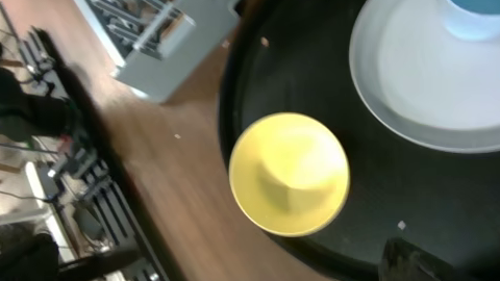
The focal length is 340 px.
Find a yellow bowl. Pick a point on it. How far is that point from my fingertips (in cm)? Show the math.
Where the fingertips would meet: pixel (215, 253), depth ≈ 9.5 cm
Yellow bowl: pixel (288, 162), depth ≈ 37.6 cm
Forward = object depth − fingertip depth = 37.6 − 9.5 = 28.1 cm
Right of the fingertips ≈ 7.9 cm
Down from the fingertips ≈ 0.3 cm
Total distance = √(forward² + right² + down²) = √(28.1² + 7.9² + 0.3²) = 29.2 cm
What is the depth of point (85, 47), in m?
0.563
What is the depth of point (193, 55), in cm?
43.2
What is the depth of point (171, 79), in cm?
44.4
